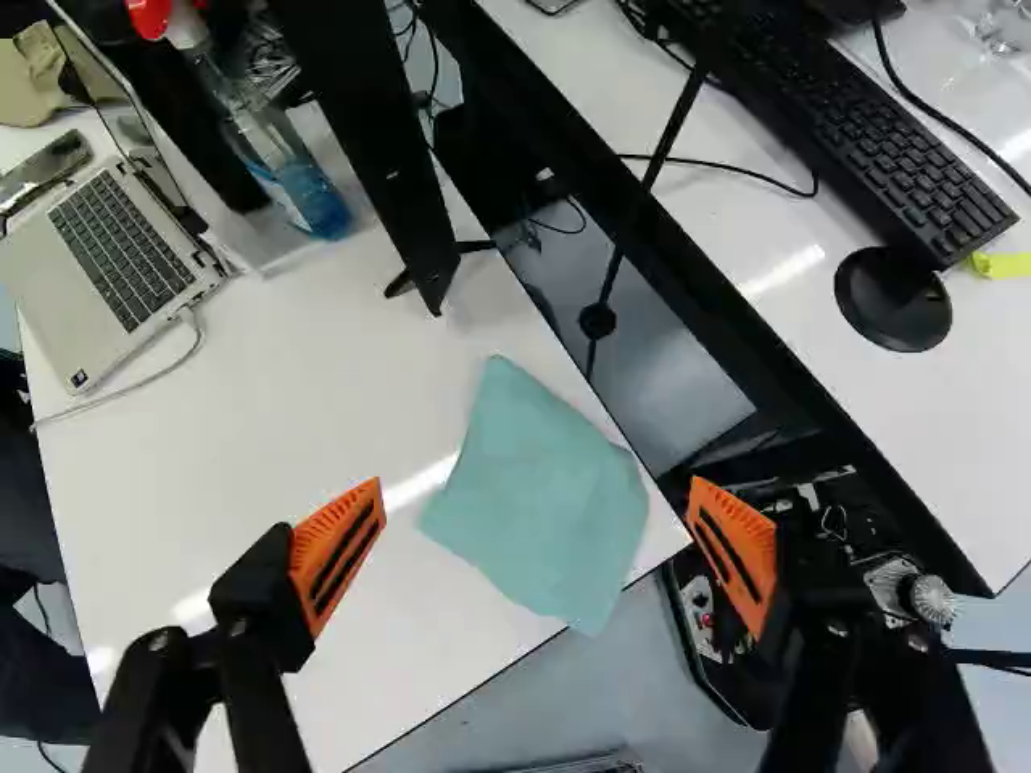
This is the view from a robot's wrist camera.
[request] If you were aiming the camera, would you swing it right or left to put the laptop dead centre?
A. right
B. left
[reply] B.
[request] Hit the laptop sideways toward the farthest side edge of the frame. Which way is that, right or left?
A. left
B. right
[reply] B.
